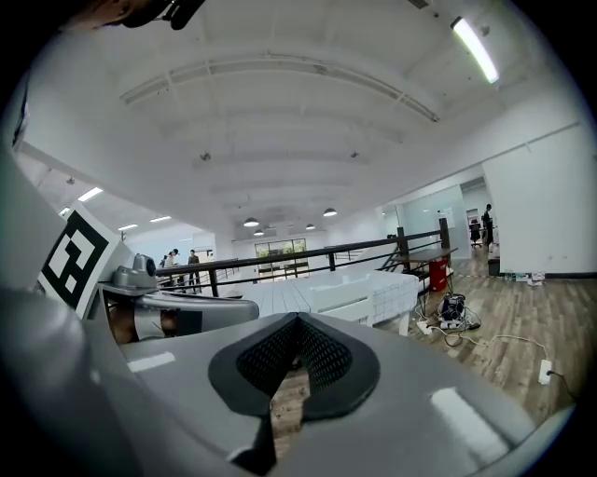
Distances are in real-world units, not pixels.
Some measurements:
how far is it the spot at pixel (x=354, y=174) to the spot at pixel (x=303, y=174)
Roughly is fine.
Around 6 feet
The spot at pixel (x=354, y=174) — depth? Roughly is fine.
Around 15 feet
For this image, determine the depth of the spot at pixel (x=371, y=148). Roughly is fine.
Around 11 feet
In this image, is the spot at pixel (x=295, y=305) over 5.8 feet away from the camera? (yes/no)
No
